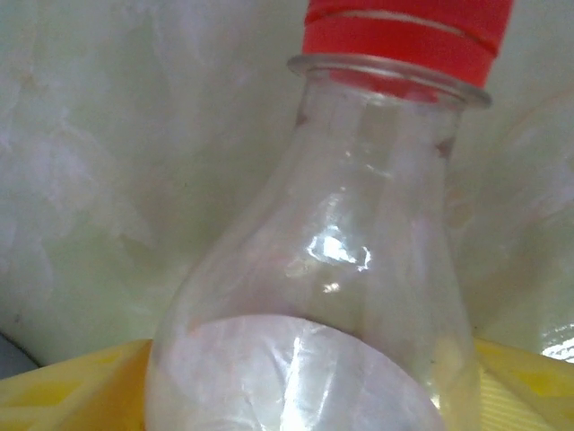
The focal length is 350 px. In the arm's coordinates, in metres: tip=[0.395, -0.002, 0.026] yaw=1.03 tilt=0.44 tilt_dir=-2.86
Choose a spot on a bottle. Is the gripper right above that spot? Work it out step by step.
Bottle: at (319, 319)
Where the gripper would land: (309, 331)
Error right in the image ≈ 0.013 m
Error up in the image ≈ 0.019 m
Image right, in the arm's axes = (cos(yaw), sin(yaw)) = (cos(1.03), sin(1.03)) = (0.515, 0.857)
Image up, in the arm's axes = (-sin(yaw), cos(yaw)) = (-0.857, 0.515)
Move = error right × image right + error up × image up = 0.013 × (0.515, 0.857) + 0.019 × (-0.857, 0.515) = (-0.010, 0.021) m
Goal = tip + move = (0.395, -0.002) + (-0.010, 0.021) = (0.385, 0.019) m
Length of the move = √((-0.010)² + 0.021²) = 0.023 m
Lined up (within 0.02 m)? 0.023 ≥ 0.02, so no
